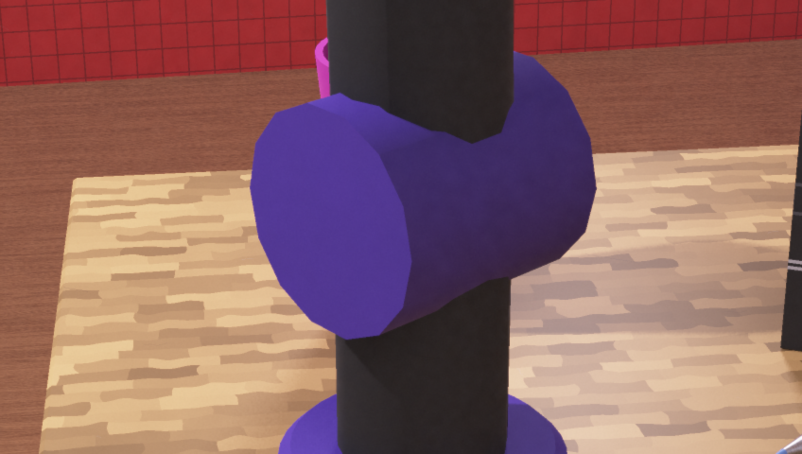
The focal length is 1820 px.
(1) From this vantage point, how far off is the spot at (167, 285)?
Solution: Somewhere near 77 cm.
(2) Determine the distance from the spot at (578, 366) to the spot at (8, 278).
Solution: Close to 231 cm.
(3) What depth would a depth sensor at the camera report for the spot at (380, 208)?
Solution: 50 cm or so.
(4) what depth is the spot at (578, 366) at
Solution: Somewhere near 70 cm.
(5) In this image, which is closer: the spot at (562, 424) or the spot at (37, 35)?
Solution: That would be the spot at (562, 424).
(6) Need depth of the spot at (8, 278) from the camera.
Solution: 290 cm or so.
